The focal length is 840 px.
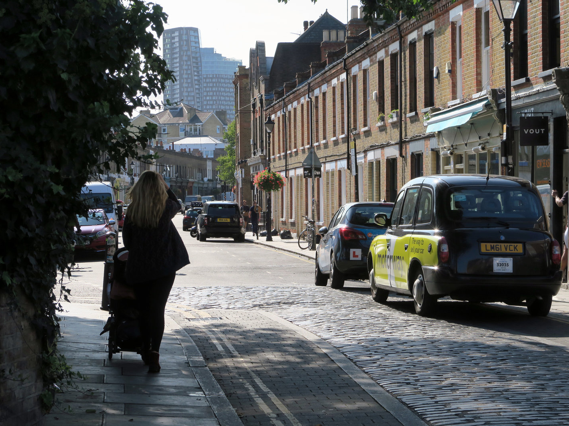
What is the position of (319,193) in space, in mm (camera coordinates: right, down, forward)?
(1691, -934, 40846)

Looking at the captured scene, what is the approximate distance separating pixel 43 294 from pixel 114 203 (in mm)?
747

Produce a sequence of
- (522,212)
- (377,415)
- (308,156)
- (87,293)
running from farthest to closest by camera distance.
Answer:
1. (308,156)
2. (87,293)
3. (522,212)
4. (377,415)

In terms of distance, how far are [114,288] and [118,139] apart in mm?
2405

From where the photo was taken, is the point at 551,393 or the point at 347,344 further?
the point at 347,344

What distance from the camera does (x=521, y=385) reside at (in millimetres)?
6771

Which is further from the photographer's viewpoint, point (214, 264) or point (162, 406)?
point (214, 264)

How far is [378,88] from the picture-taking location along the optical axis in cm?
3044

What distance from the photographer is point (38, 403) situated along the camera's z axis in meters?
5.40

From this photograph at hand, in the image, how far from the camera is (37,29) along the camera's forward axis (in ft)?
15.5

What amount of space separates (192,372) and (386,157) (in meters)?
22.7

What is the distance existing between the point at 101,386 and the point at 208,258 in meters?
19.4

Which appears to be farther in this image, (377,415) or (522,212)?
(522,212)

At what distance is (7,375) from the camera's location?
505 cm

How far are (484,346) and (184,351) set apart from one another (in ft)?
10.2

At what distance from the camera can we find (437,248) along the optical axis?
10729 mm

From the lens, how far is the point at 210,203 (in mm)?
39386

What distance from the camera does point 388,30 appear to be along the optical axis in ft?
94.0

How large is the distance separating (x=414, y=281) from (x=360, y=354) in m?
3.42

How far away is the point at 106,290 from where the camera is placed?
990cm

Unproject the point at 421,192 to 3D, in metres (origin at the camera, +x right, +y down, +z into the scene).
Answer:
(1.93, -0.29, 11.86)

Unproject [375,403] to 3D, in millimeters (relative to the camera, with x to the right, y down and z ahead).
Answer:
(680, 1426, 6297)

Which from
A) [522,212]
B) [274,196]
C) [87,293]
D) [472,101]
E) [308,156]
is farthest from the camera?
[274,196]
